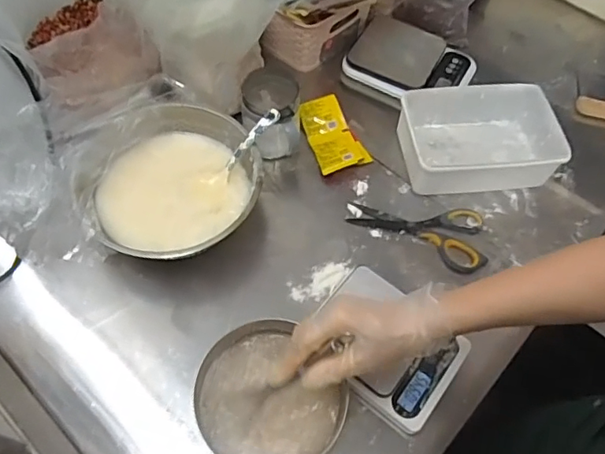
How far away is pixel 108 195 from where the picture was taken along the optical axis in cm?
68.5

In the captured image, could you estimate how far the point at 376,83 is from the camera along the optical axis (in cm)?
86.3

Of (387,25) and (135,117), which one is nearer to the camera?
(135,117)

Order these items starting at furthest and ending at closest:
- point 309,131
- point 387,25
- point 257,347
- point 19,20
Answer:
point 387,25
point 309,131
point 19,20
point 257,347

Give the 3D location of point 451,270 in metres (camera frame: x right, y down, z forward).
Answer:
(0.201, 0.059, 0.703)

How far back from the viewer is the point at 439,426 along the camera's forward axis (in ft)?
2.00

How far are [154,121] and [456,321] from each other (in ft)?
1.61

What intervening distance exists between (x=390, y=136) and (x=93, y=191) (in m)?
0.45

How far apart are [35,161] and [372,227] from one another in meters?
0.44

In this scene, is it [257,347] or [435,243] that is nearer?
[257,347]

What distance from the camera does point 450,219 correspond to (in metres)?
0.74

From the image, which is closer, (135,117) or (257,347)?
(257,347)

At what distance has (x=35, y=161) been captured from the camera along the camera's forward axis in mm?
632

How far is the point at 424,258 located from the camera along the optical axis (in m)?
0.71

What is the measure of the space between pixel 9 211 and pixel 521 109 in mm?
728

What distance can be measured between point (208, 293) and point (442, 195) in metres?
0.36

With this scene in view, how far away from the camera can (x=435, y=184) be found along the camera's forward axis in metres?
0.77

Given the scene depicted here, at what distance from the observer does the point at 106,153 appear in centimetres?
67.6

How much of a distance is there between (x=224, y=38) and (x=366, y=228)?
13.37 inches

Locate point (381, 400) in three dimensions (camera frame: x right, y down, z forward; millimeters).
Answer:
(90, 197, 590)

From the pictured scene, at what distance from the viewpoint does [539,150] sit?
807 millimetres

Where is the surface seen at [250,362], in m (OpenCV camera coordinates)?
(-0.059, 0.154, 0.594)

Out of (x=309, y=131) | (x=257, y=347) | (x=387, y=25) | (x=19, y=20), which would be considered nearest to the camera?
(x=257, y=347)
